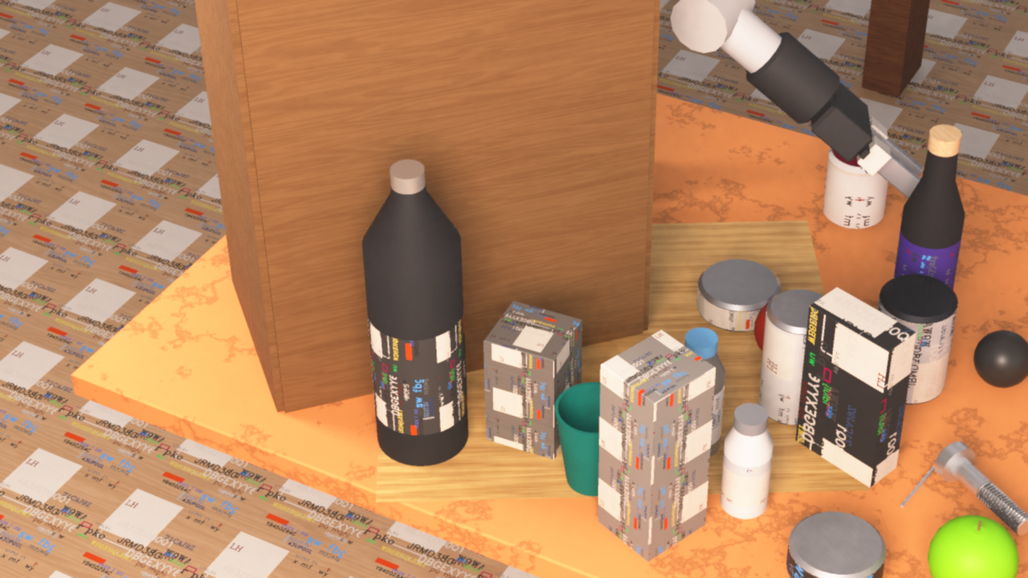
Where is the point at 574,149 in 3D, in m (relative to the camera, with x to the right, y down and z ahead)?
(0.057, -0.130, 1.818)

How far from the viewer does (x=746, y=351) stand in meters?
1.962

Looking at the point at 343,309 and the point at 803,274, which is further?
the point at 803,274

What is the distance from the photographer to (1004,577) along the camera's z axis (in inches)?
65.14

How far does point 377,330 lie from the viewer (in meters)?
1.754

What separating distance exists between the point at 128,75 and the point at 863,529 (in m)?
2.215

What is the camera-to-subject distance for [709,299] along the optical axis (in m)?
1.977

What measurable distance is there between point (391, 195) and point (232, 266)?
39.1cm

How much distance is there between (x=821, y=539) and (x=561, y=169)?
1.374ft

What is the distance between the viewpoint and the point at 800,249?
2094 millimetres

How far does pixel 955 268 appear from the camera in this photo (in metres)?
1.934

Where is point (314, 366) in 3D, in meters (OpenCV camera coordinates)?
(-0.193, 0.075, 1.875)

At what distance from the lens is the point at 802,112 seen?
1924 mm

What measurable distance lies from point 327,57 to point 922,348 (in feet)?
2.065

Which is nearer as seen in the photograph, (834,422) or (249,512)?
(834,422)

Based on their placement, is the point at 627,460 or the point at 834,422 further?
the point at 834,422

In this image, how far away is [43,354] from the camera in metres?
2.962
